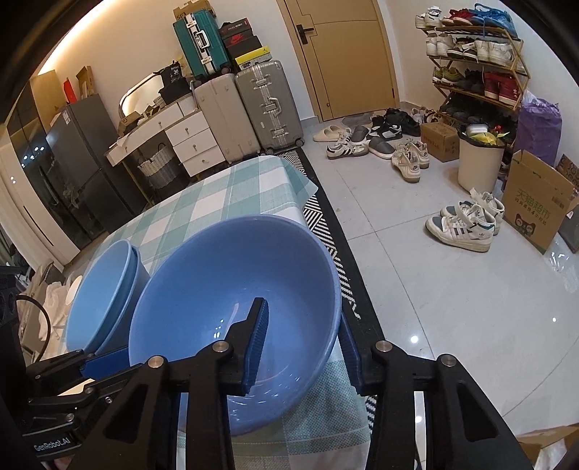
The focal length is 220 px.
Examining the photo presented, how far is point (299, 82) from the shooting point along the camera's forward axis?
6.156ft

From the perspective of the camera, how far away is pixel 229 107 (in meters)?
1.498

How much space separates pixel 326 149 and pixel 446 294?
129.7cm

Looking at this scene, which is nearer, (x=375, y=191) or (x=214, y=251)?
(x=214, y=251)

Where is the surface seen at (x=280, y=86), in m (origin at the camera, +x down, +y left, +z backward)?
(-1.315, 0.150, -1.437)

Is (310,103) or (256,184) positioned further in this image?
(310,103)

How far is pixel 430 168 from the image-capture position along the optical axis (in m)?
1.189

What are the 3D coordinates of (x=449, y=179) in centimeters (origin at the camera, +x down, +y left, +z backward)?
(-43.2, -91.4, -108.1)

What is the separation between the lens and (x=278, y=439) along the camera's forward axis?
6.23 inches

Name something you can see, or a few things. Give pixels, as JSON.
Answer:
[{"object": "single blue bowl", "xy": [232, 311]}]

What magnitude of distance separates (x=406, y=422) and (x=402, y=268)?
0.869 metres

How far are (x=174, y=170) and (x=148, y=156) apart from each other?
0.365 meters

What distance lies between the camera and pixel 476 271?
0.691 meters

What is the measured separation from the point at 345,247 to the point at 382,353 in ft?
2.949

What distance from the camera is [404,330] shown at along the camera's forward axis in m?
0.660

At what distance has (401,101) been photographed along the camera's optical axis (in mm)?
2085

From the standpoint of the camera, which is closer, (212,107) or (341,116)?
(212,107)

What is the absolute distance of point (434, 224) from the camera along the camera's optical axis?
2.797 ft
